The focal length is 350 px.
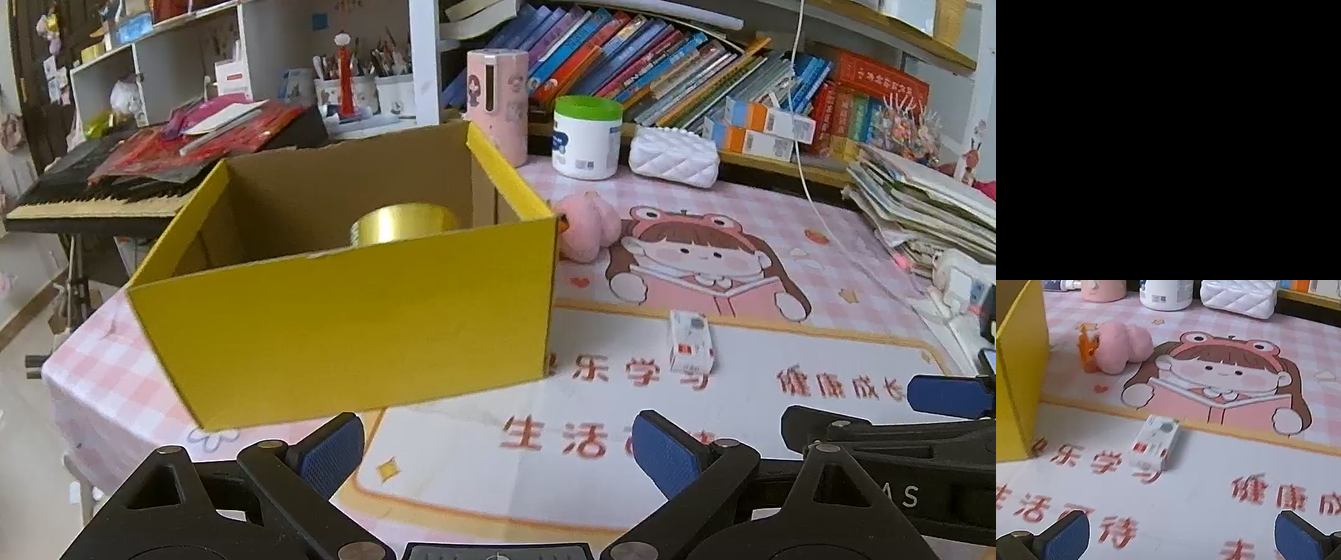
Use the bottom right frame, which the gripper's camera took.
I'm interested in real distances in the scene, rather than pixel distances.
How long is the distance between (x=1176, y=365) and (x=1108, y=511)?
0.228 m

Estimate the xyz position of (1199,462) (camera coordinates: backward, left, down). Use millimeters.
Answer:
(-309, -27, 37)

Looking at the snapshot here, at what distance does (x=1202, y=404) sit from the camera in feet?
1.233

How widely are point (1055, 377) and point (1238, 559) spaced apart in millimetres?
297

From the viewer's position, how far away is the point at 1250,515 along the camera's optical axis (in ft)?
0.868

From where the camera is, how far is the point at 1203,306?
605mm

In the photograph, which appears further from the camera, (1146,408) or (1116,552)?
(1146,408)

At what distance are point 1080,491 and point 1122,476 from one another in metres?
0.038

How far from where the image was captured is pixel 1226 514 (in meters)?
0.265

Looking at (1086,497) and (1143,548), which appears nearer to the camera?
(1143,548)

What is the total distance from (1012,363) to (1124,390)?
15.0 centimetres

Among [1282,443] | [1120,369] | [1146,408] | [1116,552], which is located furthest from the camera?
[1120,369]

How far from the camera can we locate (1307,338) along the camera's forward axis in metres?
0.524

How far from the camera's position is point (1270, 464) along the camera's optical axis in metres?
0.310

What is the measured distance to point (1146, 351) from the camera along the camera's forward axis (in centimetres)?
43.0

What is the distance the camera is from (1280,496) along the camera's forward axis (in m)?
0.280

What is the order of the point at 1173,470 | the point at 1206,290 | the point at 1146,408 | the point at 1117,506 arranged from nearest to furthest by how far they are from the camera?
the point at 1117,506 < the point at 1173,470 < the point at 1146,408 < the point at 1206,290

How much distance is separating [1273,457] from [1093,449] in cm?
16.6

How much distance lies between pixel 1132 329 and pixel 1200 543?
27.2 centimetres

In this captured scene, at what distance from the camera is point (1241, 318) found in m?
0.571

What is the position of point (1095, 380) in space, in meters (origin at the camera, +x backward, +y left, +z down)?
(-0.408, 0.085, -0.047)

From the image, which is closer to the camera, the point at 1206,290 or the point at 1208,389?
the point at 1208,389

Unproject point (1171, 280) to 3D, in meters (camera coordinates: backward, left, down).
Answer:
(-0.545, -0.005, -0.225)
